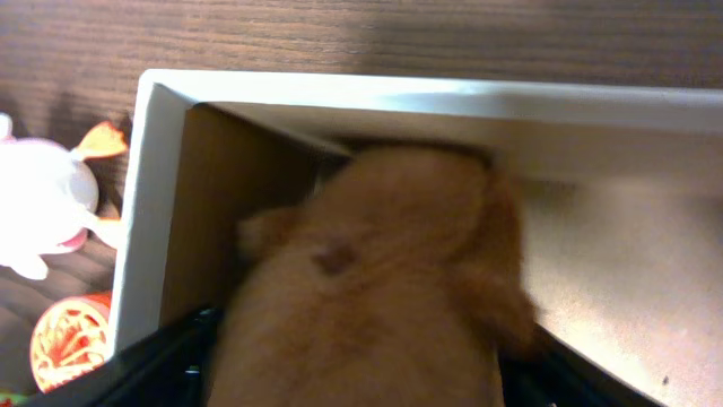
Q: To nudge the pale pink toy at pixel x=49, y=185 with the gripper, which way should the gripper head, left or right, from the camera's view?
(A) left (B) right
A: A
Q: If a scanner bar swept this photo starting at its right side, which would it pass over sooner, the brown plush toy at pixel x=380, y=306 or the pale pink toy at pixel x=49, y=185?
(A) the brown plush toy (B) the pale pink toy
A: A
Q: Would the brown plush toy at pixel x=380, y=306 need a longer hook than the pale pink toy at pixel x=49, y=185 to pull it in to the camera?
(A) yes (B) no
A: B
Q: Assuming they are the same real size, which would fill less of this camera's frame, the pale pink toy at pixel x=49, y=185 or the brown plush toy at pixel x=380, y=306?
(A) the brown plush toy (B) the pale pink toy
A: B
